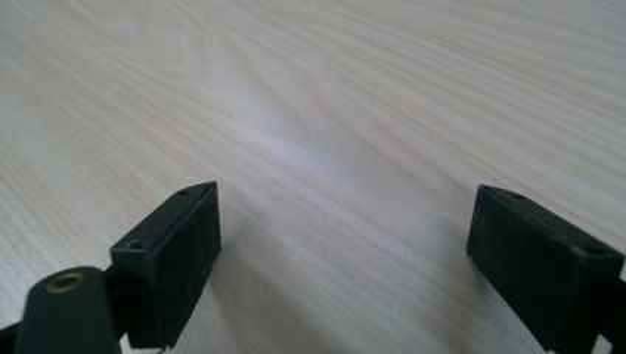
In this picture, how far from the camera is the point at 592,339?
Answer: 6.1 cm
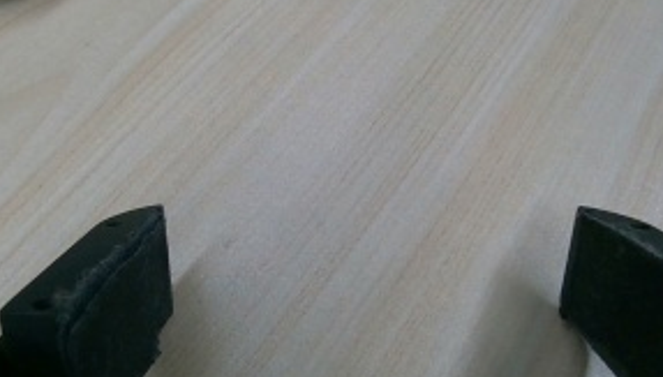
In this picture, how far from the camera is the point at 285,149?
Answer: 12.4 cm
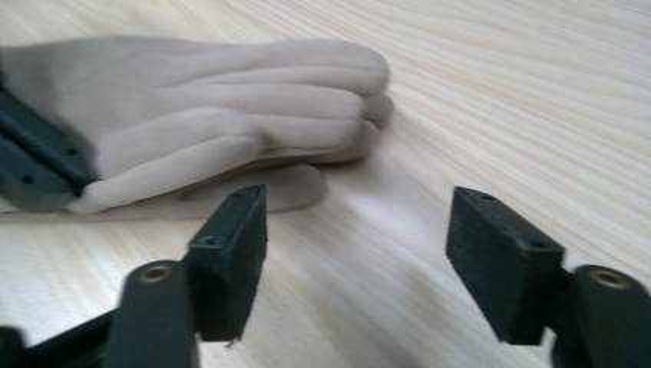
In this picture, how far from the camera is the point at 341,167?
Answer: 15.4 cm
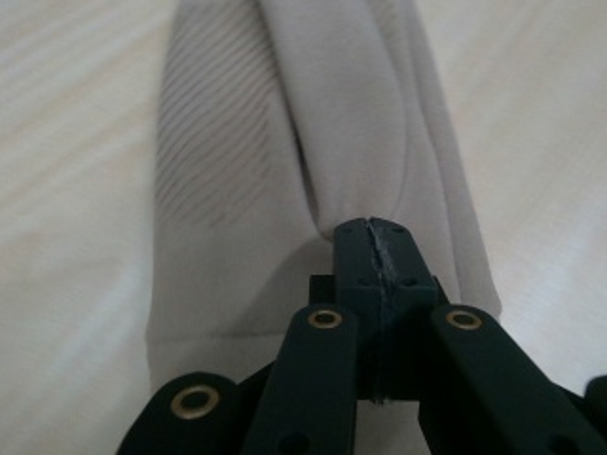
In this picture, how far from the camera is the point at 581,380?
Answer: 11.1 cm
